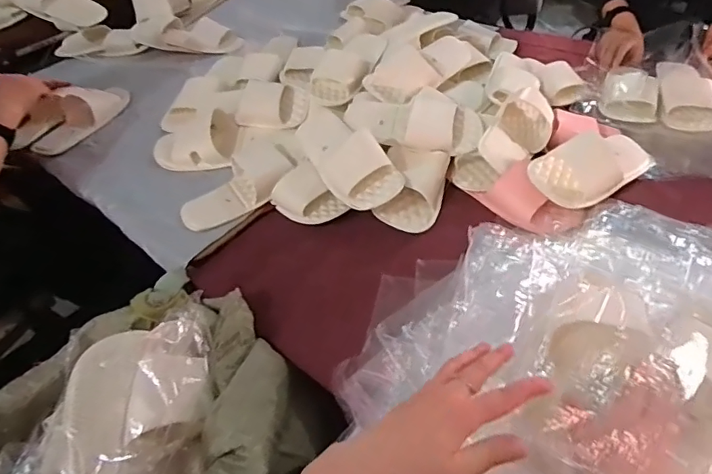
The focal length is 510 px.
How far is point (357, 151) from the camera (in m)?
0.796
